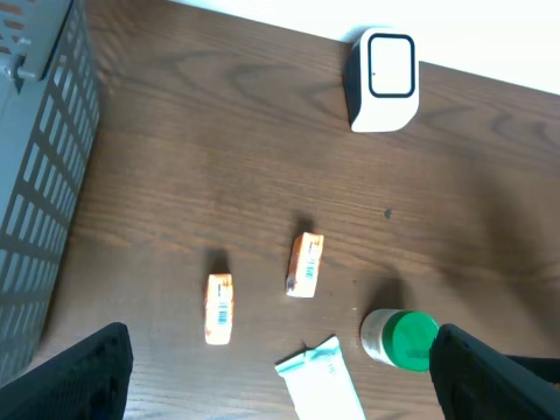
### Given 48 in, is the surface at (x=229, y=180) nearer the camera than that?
Yes.

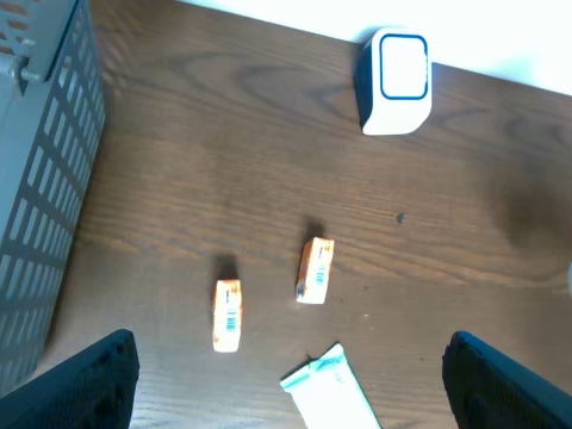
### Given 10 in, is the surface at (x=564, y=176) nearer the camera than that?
No.

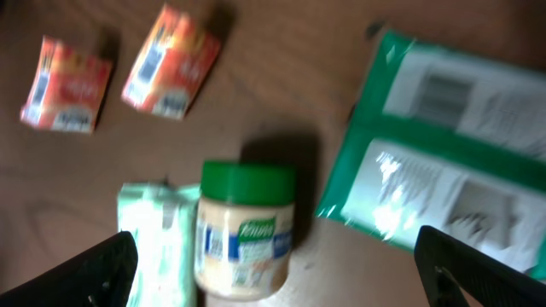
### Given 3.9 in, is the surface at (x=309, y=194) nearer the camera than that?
No.

